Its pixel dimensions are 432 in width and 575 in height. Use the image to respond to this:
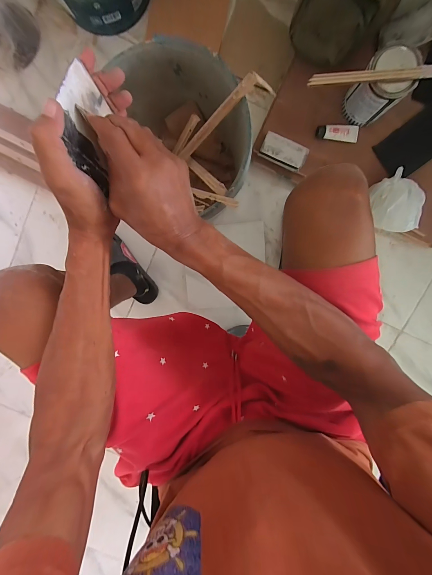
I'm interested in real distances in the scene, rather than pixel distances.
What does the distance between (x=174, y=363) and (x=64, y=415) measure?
18.3 centimetres

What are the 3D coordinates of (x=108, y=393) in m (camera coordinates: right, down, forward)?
(-0.122, 0.120, 0.293)

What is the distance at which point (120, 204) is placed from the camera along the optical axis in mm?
245

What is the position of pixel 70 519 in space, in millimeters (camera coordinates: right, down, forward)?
(-121, 193, 215)

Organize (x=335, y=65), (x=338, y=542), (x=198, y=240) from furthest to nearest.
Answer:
(x=335, y=65) → (x=198, y=240) → (x=338, y=542)

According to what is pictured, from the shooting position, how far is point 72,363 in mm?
263

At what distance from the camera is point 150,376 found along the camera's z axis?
0.38 metres

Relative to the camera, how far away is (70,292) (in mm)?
269

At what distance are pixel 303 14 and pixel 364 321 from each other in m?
0.64

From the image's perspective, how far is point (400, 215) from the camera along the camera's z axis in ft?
1.98

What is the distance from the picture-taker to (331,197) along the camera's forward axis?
0.917ft

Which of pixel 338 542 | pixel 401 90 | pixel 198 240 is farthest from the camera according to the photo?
pixel 401 90

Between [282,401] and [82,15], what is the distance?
3.215 feet

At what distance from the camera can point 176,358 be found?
429 millimetres

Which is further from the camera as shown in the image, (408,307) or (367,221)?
(408,307)

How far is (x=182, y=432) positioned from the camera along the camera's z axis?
1.234ft

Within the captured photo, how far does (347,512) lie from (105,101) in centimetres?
43.2

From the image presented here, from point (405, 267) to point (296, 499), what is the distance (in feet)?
2.52

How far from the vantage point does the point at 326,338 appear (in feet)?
0.84

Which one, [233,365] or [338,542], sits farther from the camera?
[233,365]

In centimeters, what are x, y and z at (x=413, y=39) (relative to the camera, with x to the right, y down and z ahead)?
(42.0, -52.9, 54.9)

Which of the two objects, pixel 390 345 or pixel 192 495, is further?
pixel 390 345

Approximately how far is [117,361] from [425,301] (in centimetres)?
85.8
